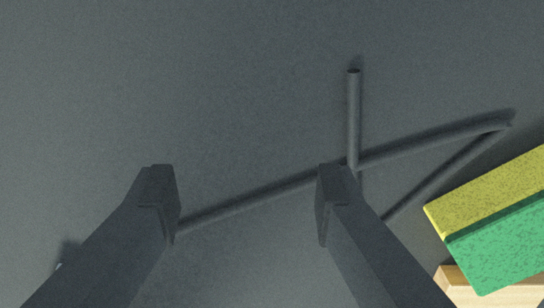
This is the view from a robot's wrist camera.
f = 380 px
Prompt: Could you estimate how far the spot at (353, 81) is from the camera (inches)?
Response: 6.4 in

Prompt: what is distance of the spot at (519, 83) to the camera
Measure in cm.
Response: 17.7 cm

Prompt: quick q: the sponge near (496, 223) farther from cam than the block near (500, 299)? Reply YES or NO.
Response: NO

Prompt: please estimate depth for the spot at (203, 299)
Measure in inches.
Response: 9.7 in

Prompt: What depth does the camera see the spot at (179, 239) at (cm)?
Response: 21.4 cm

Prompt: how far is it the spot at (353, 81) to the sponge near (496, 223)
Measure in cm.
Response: 9.9 cm

